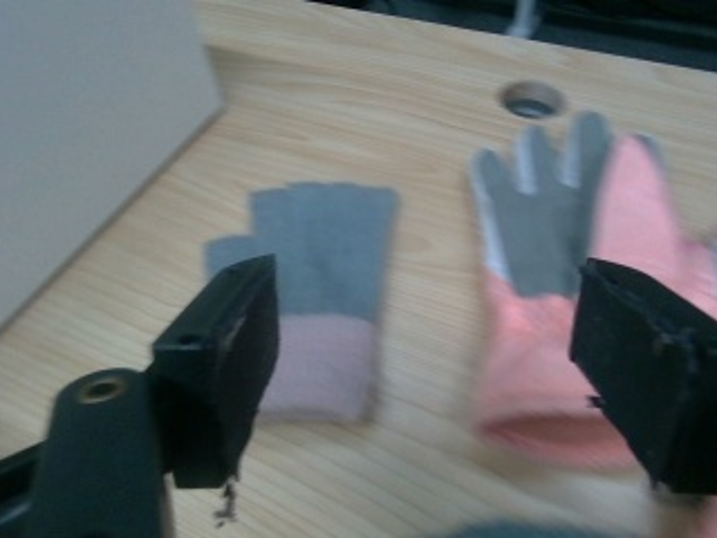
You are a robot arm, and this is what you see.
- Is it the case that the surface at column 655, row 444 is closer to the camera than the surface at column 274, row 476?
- Yes
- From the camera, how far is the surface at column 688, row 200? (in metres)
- Approx. 0.297 m
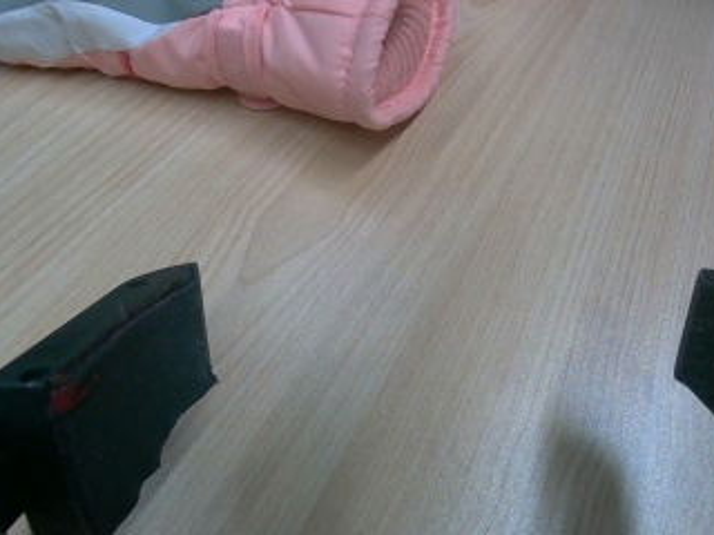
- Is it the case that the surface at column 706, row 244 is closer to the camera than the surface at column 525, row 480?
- No
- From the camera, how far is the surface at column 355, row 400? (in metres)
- Approx. 0.116 m
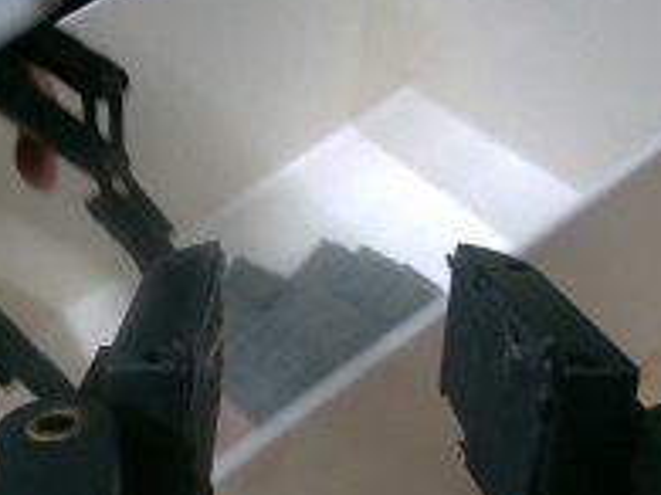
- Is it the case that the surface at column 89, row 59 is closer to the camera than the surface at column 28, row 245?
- Yes
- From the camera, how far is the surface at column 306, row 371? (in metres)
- Approx. 0.330 m
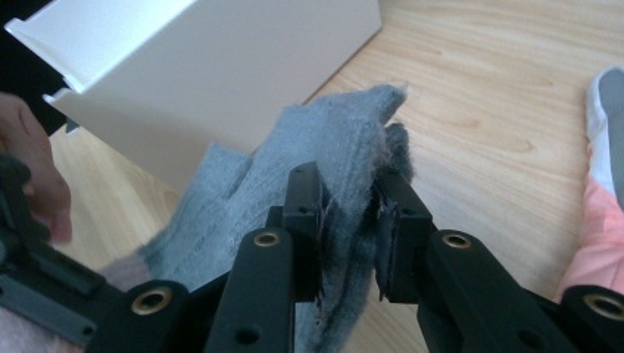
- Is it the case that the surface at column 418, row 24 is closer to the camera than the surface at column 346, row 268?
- No
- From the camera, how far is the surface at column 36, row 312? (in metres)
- Approx. 0.085 m
